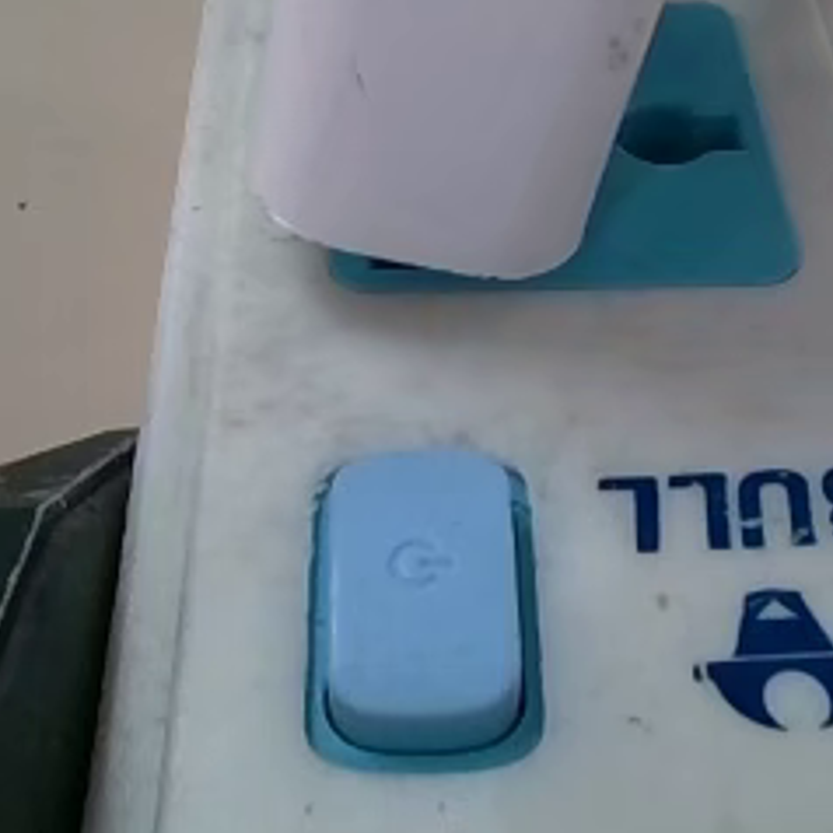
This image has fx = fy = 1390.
length of the switch - 1.8 cm.
true width of the switch - 1.2 cm.
viewer distance to the switch - 7.7 cm.
